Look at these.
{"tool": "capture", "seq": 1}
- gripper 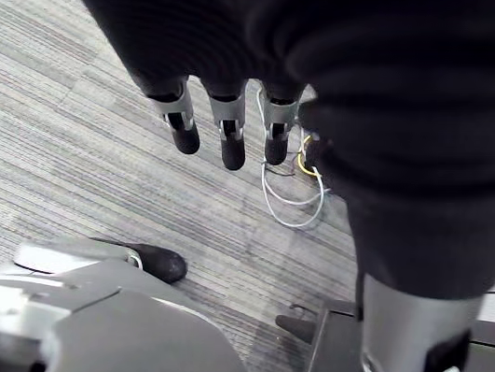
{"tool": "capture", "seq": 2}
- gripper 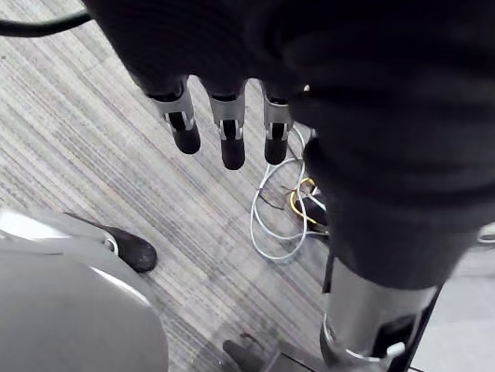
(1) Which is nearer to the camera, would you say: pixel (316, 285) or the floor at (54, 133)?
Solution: The floor at (54, 133).
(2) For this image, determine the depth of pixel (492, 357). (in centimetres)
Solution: Its depth is about 55.9 cm.
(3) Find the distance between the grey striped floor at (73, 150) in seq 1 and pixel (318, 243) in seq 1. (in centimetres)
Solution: Somewhere around 55.5 cm.
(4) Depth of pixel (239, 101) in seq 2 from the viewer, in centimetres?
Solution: Maybe 13.8 cm.
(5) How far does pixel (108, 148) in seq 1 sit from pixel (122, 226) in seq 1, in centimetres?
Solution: ~16.4 cm
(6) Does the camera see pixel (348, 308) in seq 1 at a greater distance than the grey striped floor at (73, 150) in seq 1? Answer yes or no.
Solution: No.
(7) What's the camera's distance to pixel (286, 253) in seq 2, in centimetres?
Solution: Maybe 68.5 cm.
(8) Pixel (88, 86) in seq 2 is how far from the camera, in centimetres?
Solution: Roughly 60.3 cm.
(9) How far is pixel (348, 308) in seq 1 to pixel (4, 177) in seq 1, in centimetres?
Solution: 63.0 cm
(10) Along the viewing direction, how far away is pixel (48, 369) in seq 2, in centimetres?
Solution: Approximately 13.0 cm.
